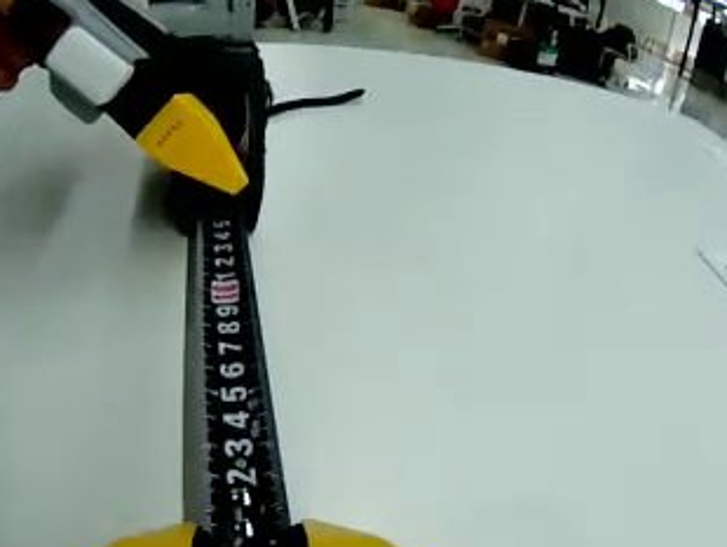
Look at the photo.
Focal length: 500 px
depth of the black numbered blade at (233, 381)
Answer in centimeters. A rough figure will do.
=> Roughly 15 cm.
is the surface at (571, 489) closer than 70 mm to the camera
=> No.
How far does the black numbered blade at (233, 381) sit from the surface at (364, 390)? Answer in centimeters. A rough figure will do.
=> Roughly 5 cm.
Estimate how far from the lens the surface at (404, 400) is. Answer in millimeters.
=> Roughly 178 mm.
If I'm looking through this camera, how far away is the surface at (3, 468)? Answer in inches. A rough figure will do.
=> Roughly 5 in.
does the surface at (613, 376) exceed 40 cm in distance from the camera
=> No.
